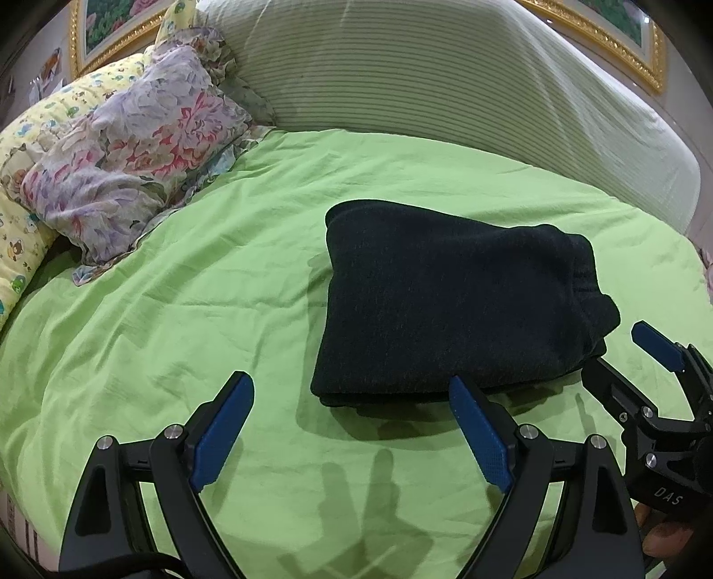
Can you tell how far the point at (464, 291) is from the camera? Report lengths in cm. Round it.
Maybe 14cm.
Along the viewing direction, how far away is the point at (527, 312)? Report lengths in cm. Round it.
Estimated at 14cm.
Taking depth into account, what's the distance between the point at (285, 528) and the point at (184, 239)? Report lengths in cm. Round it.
Roughly 30cm.
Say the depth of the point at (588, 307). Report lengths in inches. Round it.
6in.
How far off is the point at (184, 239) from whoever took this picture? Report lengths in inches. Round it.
It's about 11in away.
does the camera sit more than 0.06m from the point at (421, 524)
yes
